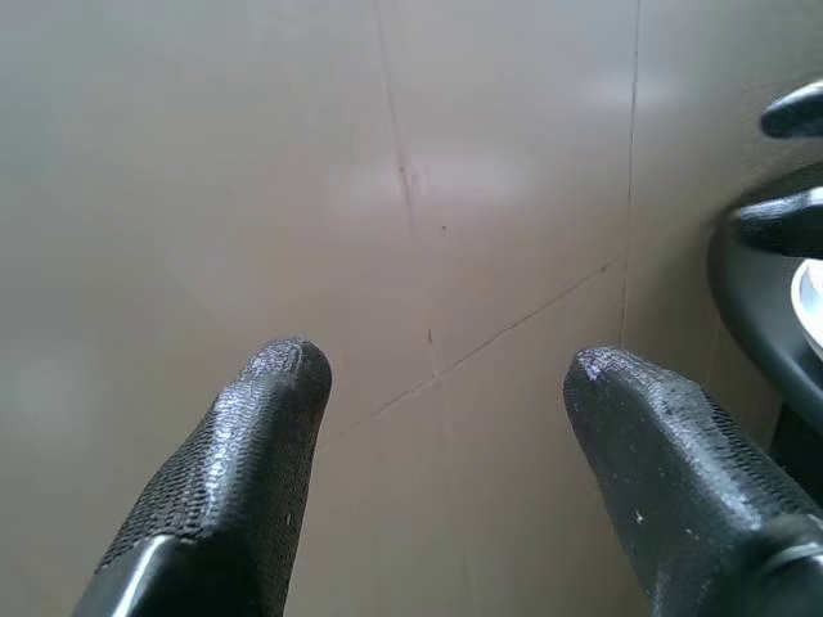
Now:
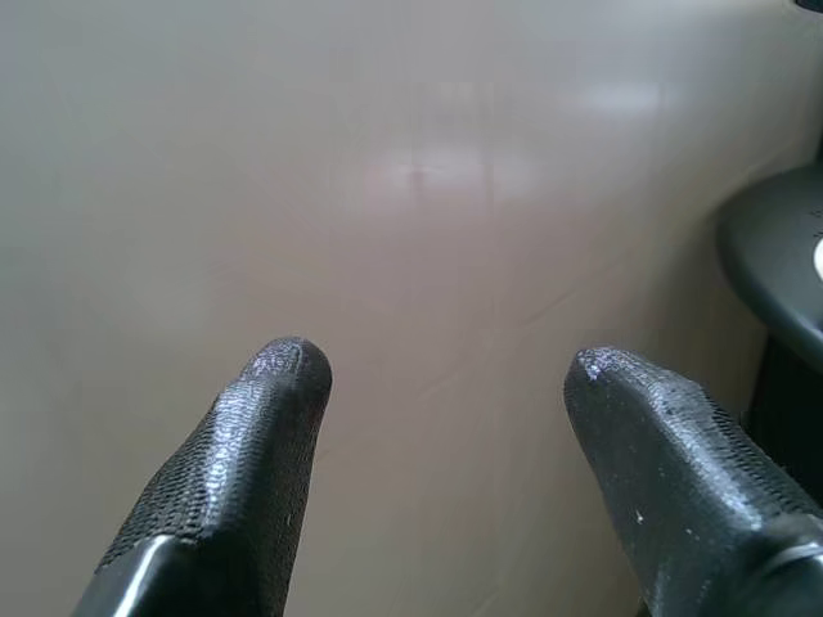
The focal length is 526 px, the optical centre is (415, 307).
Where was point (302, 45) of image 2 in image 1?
[192, 99]
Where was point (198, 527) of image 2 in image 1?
on the gripper
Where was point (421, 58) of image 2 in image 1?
[334, 97]
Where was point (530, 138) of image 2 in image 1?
[476, 164]
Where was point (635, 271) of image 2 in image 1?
[622, 288]
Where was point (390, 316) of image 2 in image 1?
[322, 352]
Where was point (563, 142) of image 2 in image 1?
[519, 164]
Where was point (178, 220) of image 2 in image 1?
[69, 278]
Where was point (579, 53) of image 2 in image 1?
[531, 72]
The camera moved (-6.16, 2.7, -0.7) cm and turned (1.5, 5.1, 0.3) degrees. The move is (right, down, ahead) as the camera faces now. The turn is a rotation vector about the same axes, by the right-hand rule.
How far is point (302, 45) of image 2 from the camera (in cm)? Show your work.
In image 1: (192, 99)
Lens distortion: small
Without the rotation = (192, 99) rotated by (-1.5, -5.1, -0.3) degrees = (136, 108)
Shift in x = 136 - 302 = -166 px
Pixels from centre = 136 - 415 = -279 px
Depth = (focal length * move right - pixels from centre * move ahead) / shift = (526 * (-6.16) - (-279) * (-0.7)) / (-166) = (-3240.16 - 195.3) / (-166) = -3435.46 / (-166) = 20.7 cm
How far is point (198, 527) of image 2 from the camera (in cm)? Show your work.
In image 1: it moves with the camera, so can't triangulate
Estimated depth: about 5.7 cm
